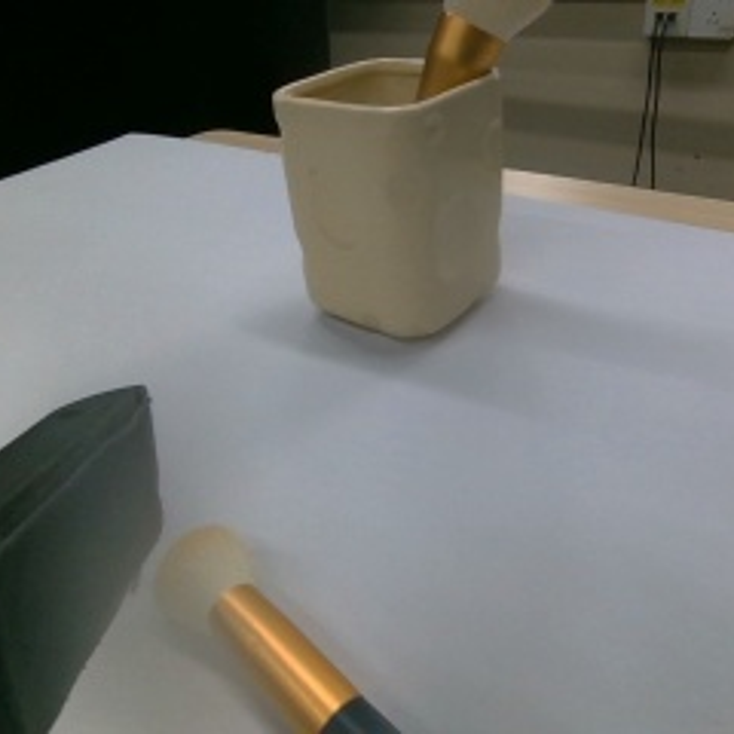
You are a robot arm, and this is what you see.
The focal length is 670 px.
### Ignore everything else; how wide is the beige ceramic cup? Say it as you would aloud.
nine centimetres

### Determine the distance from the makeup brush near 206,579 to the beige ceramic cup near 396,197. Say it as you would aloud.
sixteen centimetres

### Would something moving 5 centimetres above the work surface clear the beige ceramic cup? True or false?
false

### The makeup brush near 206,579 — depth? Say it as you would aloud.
eighteen centimetres

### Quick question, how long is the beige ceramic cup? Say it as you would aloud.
fourteen centimetres

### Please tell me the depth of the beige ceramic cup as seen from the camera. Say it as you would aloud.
twenty-seven centimetres

